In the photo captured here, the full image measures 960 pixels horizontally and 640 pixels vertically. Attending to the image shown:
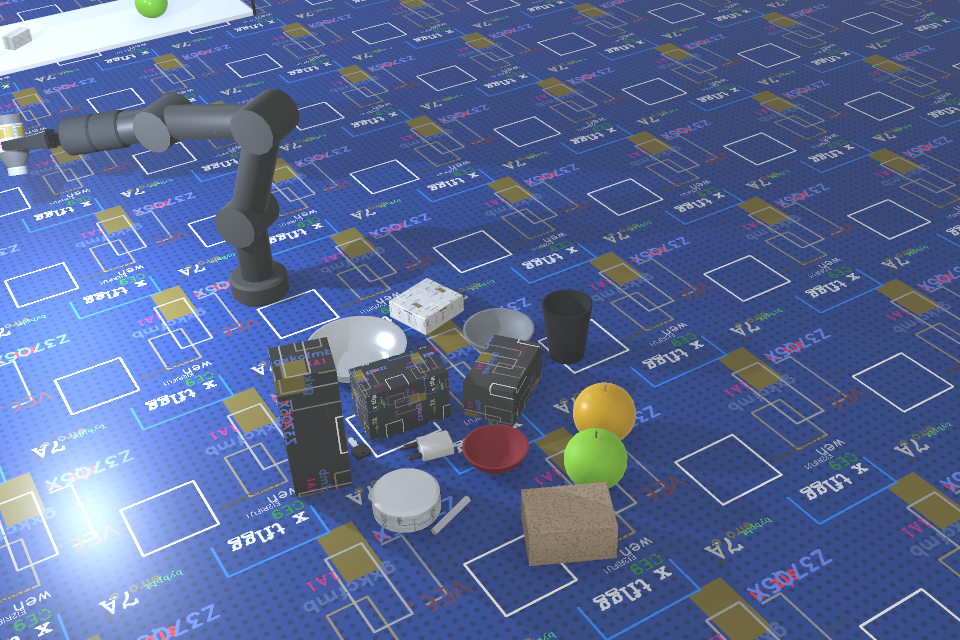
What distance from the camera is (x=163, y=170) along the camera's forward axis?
2.207m

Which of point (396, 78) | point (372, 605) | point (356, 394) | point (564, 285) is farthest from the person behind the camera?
point (396, 78)

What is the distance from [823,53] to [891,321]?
101.2cm

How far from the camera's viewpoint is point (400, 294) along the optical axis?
1779 millimetres

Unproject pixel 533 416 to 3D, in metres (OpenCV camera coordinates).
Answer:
(0.073, 0.132, 1.579)

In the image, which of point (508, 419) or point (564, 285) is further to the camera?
point (564, 285)

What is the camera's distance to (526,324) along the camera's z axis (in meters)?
1.720

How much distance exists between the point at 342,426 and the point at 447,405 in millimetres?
195

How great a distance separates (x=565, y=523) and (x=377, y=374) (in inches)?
13.78

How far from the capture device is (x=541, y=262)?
189.3 cm

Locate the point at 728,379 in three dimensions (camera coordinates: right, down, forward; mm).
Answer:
(350, 84, 1628)

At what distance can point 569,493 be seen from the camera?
137.9 centimetres

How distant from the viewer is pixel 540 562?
1.356m

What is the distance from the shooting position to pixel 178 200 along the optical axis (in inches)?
83.04

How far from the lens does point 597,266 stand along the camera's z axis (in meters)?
1.877

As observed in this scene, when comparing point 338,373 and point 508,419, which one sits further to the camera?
point 338,373

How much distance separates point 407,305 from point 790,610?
738 mm

